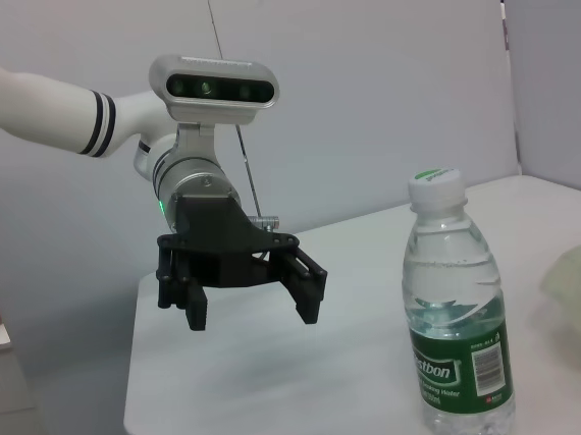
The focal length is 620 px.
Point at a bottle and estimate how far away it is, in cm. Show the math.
Position in the image: (451, 280)
Edge pixels: (407, 315), (502, 300)
Span in pixels = √((502 - 407)² + (315 - 300)²) = 96 px
Actual span ≈ 5.7 cm
Depth = focal length × actual span / span in pixels = 620 × 5.7 / 96 = 36.8 cm
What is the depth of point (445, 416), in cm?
40.2
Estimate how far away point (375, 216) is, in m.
0.928
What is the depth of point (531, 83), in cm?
87.1
